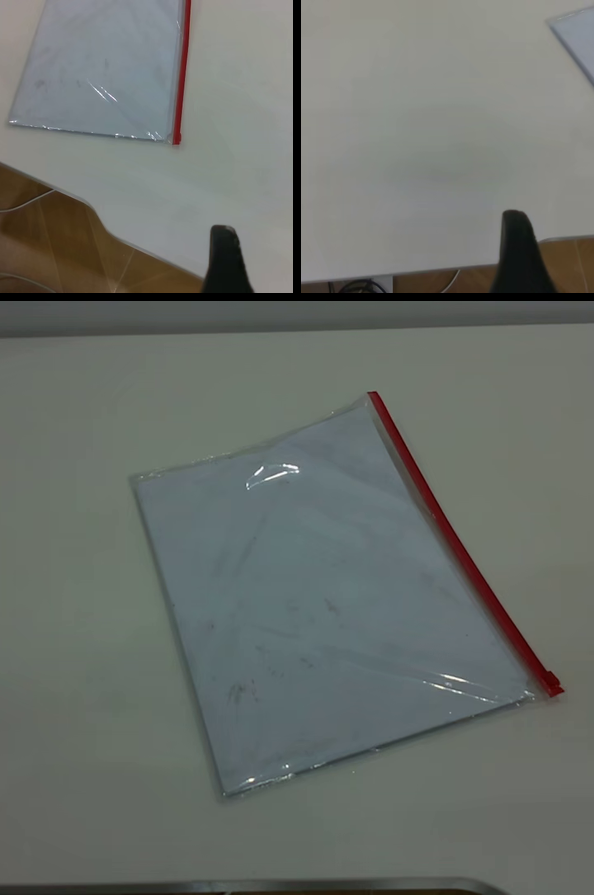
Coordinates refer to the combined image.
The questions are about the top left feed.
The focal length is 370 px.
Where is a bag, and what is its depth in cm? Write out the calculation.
Location: (109, 67)
Endpoints: (27, 59), (181, 72)
Apparent span = √((181 - 27)² + (72 - 59)²) = 155 px
Actual span ≈ 22.7 cm
Distance from the camera = focal length · actual span / apparent span = 370 · 22.7 / 155 = 54.2 cm
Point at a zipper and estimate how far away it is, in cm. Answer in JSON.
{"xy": [181, 73], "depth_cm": 54.5}
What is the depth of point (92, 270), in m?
1.12
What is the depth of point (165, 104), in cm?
52.6
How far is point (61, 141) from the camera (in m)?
0.50
